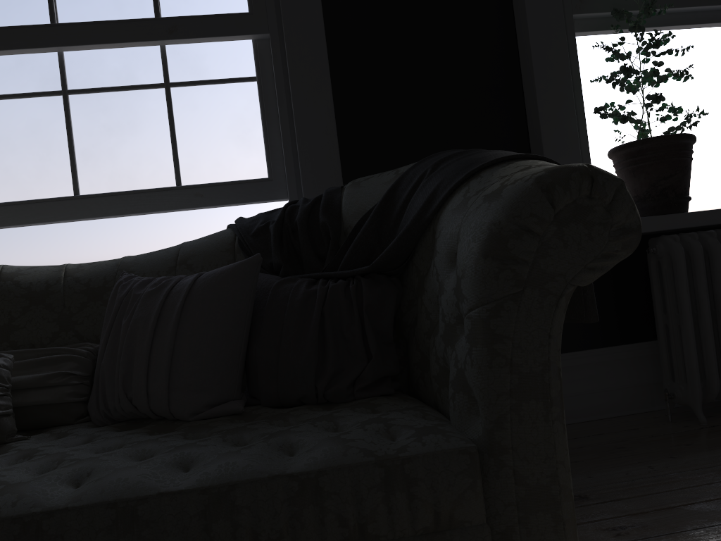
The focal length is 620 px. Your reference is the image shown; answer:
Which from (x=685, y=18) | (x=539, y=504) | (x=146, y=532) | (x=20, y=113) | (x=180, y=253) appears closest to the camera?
(x=146, y=532)

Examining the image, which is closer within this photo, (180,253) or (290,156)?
(180,253)

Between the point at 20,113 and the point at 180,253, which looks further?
the point at 20,113

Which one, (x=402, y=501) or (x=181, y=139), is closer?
(x=402, y=501)

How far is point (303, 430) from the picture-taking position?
1.36 meters

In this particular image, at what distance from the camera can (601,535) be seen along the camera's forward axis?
5.59 feet

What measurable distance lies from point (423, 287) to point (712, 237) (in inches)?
67.5

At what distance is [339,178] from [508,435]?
173cm

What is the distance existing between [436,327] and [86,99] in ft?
6.51

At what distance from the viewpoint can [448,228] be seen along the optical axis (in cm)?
152

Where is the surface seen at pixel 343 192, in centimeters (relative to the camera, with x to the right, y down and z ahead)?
(-6, -31, 212)

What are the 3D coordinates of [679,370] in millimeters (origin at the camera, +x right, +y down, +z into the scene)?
(1407, 387, 2752)

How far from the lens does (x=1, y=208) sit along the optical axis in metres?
2.61

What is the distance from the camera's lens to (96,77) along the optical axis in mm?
2703

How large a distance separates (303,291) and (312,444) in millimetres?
601

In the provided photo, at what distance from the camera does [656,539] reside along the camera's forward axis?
5.37 ft

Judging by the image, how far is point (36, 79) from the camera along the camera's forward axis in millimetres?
2670

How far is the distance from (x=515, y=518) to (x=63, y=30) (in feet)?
8.46

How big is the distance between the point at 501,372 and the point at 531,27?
2.19m

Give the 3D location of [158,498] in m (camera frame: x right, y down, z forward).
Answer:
(-0.37, 0.39, 1.14)

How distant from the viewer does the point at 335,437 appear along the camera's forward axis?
50.5 inches

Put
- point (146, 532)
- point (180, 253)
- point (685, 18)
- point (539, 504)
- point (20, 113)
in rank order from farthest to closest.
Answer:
point (685, 18), point (20, 113), point (180, 253), point (539, 504), point (146, 532)

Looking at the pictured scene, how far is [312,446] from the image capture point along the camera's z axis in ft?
4.15
